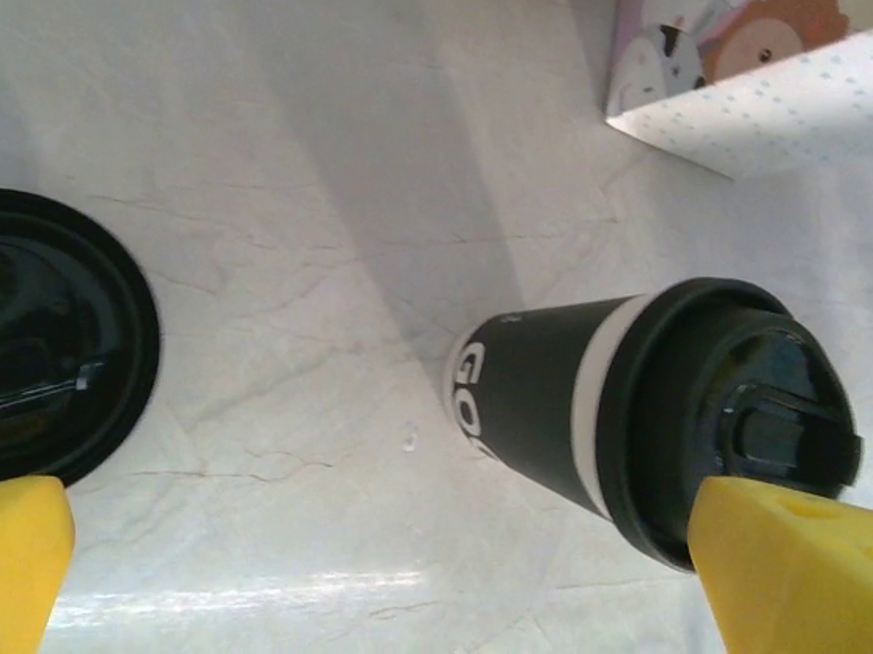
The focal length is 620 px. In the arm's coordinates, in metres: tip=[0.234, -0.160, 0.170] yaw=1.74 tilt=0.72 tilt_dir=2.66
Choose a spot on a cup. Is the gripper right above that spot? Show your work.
Cup: pixel (590, 411)
Going straight down, the gripper lands at: (187, 412)
Gap right in the picture ~ 0.090 m
Gap up in the picture ~ 0.006 m
Picture right, in the arm's axes = (cos(yaw), sin(yaw)) = (cos(1.74), sin(1.74)) = (-0.168, 0.986)
Picture up, in the arm's axes = (-sin(yaw), cos(yaw)) = (-0.986, -0.168)
Move = gap right * picture right + gap up * picture up = 0.090 * (-0.168, 0.986) + 0.006 * (-0.986, -0.168) = (-0.021, 0.088) m
Goal = tip + move = (0.234, -0.160) + (-0.021, 0.088) = (0.213, -0.072) m
Length of the move = sqrt((-0.021)**2 + 0.088**2) = 0.090 m
Lined up (within 0.02 m)? 0.090 >= 0.02, so no
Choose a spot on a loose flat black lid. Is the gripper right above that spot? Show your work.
Loose flat black lid: pixel (8, 340)
Going straight down, the gripper lands at: (187, 412)
Gap right in the picture ~ -0.057 m
Gap up in the picture ~ 0.027 m
Picture right, in the arm's axes = (cos(yaw), sin(yaw)) = (cos(1.74), sin(1.74)) = (-0.168, 0.986)
Picture up, in the arm's axes = (-sin(yaw), cos(yaw)) = (-0.986, -0.168)
Move = gap right * picture right + gap up * picture up = -0.057 * (-0.168, 0.986) + 0.027 * (-0.986, -0.168) = (-0.017, -0.061) m
Goal = tip + move = (0.234, -0.160) + (-0.017, -0.061) = (0.217, -0.221) m
Length of the move = sqrt((-0.017)**2 + (-0.061)**2) = 0.063 m
Lined up (within 0.02 m)? 0.063 >= 0.02, so no
